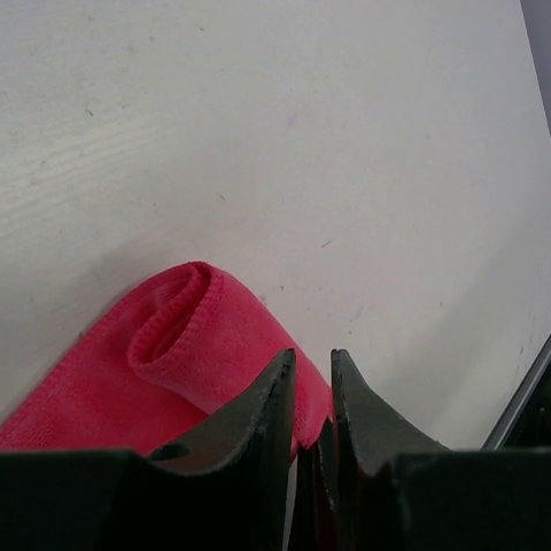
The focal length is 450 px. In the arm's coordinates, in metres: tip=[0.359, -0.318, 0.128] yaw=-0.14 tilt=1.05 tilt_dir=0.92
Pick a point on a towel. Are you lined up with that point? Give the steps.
Towel: pixel (189, 338)
Spot straight below the gripper: (219, 335)
Offset right in the image ≈ -0.012 m
Offset up in the image ≈ -0.001 m
Image right, in the arm's axes = (cos(yaw), sin(yaw)) = (cos(-0.14), sin(-0.14)) = (0.990, -0.140)
Image up, in the arm's axes = (-sin(yaw), cos(yaw)) = (0.140, 0.990)
Move = offset right × image right + offset up × image up = -0.012 × (0.990, -0.140) + (-0.001) × (0.140, 0.990) = (-0.012, 0.001) m
Goal = tip + move = (0.359, -0.318) + (-0.012, 0.001) = (0.347, -0.317) m
Distance to move = √((-0.012)² + 0.001²) = 0.012 m
Lined up (within 0.02 m)? 0.012 < 0.02, so yes
